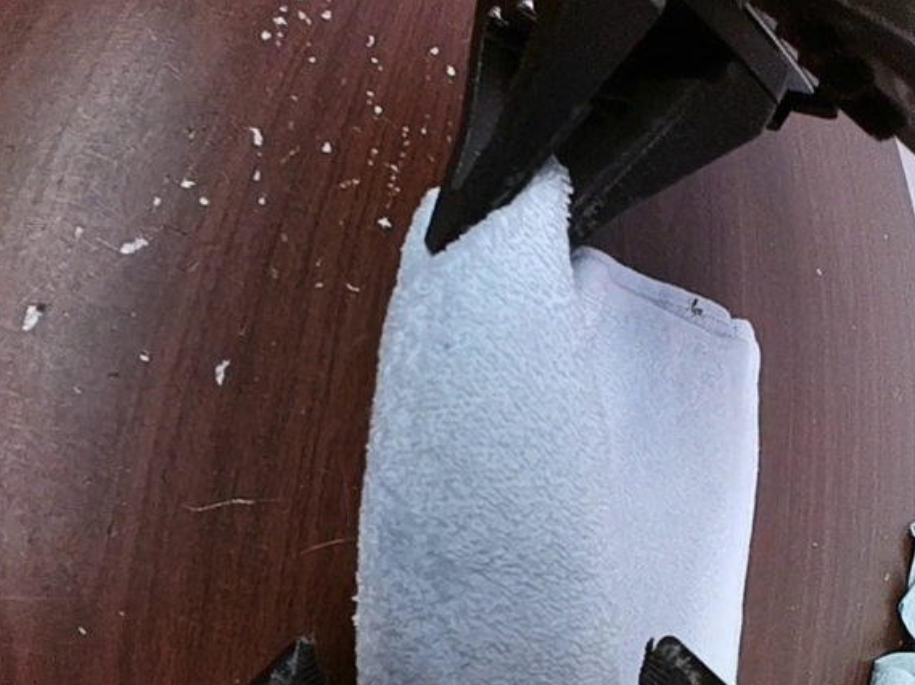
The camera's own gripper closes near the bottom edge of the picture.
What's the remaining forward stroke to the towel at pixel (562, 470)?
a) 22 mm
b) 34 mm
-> a)
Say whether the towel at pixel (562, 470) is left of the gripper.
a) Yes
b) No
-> b)
